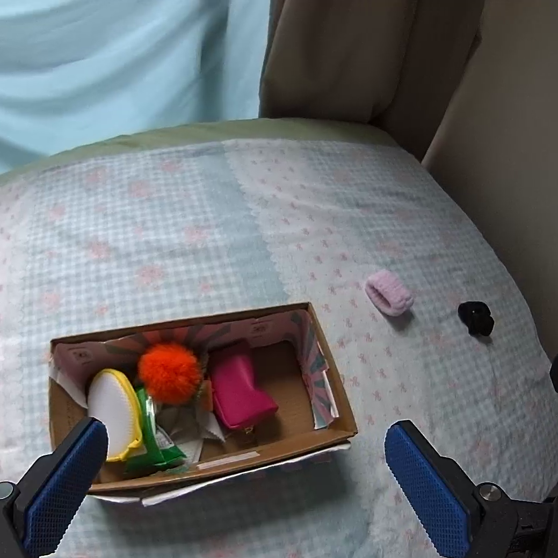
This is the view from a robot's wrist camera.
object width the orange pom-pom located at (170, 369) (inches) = 2.9
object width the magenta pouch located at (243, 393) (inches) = 2.4
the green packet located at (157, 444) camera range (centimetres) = 35.2
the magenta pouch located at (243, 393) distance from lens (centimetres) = 38.5
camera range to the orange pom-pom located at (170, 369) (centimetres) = 35.1
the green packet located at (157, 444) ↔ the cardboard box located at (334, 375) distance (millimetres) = 216
